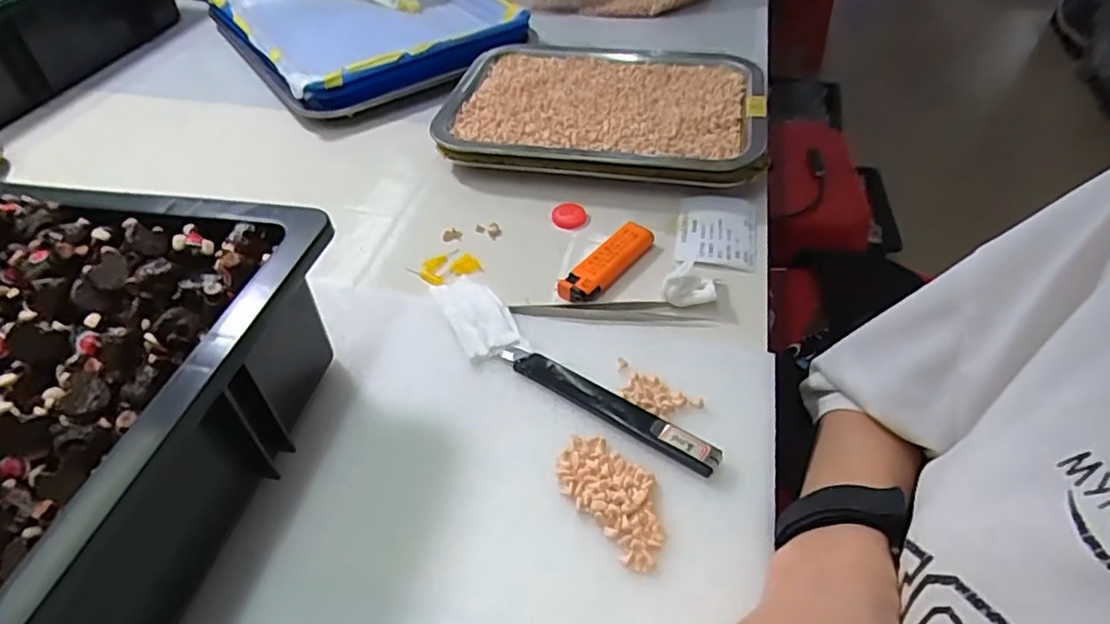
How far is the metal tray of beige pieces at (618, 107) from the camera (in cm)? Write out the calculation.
Endpoints: (435, 115), (767, 142)
Real size ≈ 29.3 cm
Size in pixels = sqrt((767 - 435)^2 + (142 - 115)^2) = 333 px
Focal length ≈ 620 px
Distance from the camera = focal length * real size / size in pixels = 620 * 29.3 / 333 = 54.6 cm
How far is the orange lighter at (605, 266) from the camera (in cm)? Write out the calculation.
Endpoints: (565, 300), (647, 228)
Real size ≈ 7.4 cm
Size in pixels = sqrt((647 - 565)^2 + (300 - 228)^2) = 109 px
Distance from the camera = focal length * real size / size in pixels = 620 * 7.4 / 109 = 42.1 cm
